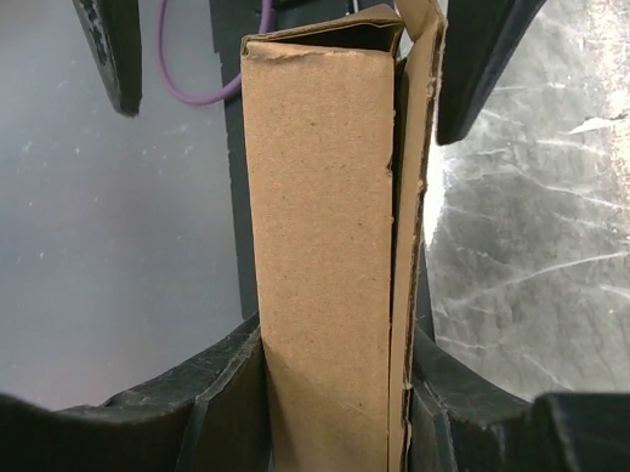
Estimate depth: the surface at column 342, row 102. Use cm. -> 8.8 centimeters
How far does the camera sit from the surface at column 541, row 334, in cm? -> 28.1 centimeters
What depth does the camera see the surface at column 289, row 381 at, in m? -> 0.108 meters
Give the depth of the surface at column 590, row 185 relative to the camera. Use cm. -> 27.8 centimeters
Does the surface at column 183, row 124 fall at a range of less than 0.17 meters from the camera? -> no
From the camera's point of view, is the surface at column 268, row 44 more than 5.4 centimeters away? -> yes
